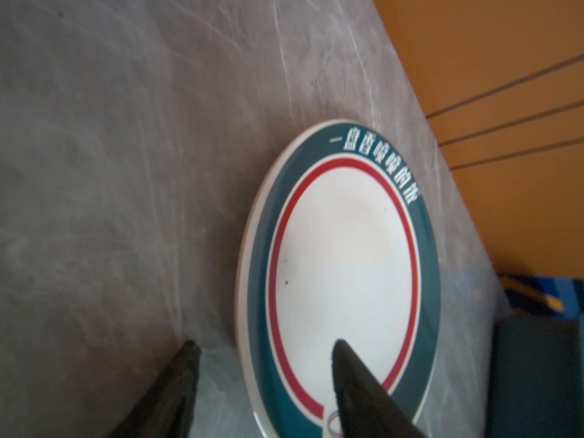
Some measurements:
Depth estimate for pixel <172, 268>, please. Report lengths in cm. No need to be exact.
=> ~9 centimeters
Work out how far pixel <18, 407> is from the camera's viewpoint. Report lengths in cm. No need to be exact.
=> ~6 centimeters
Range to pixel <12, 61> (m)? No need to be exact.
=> ~0.07 meters
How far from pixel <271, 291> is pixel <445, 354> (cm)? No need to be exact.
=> ~23 centimeters
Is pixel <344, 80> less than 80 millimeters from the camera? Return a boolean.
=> false
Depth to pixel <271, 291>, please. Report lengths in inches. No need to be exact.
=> ~4 inches
